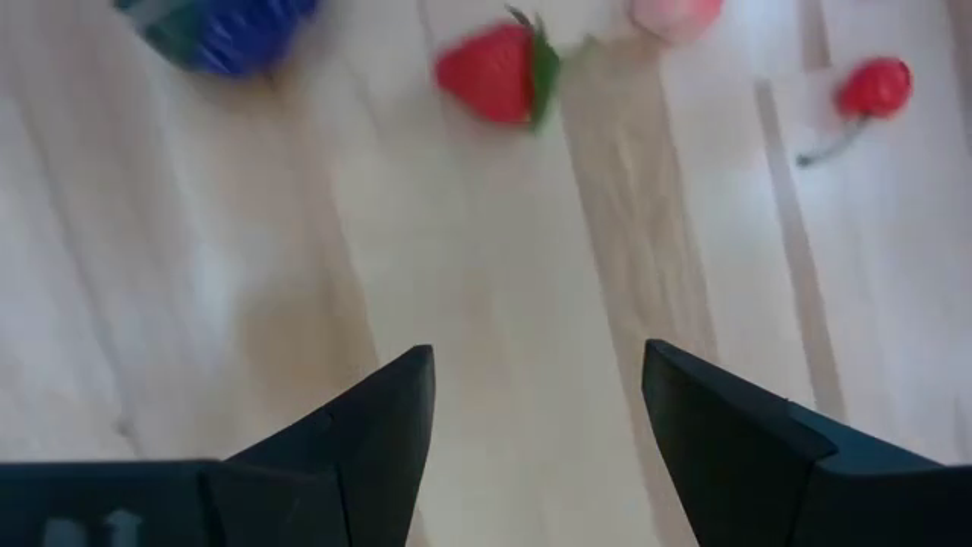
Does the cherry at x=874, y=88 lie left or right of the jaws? right
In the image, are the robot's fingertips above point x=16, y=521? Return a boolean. True
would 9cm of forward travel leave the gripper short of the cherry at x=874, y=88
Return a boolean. True
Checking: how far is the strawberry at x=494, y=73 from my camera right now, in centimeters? 15.3
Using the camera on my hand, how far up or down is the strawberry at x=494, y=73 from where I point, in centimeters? up by 6.3
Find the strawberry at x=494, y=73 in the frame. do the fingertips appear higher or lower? Lower
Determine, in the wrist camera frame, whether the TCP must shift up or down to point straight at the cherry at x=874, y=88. up
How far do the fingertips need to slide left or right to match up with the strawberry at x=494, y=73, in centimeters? left by 0.9
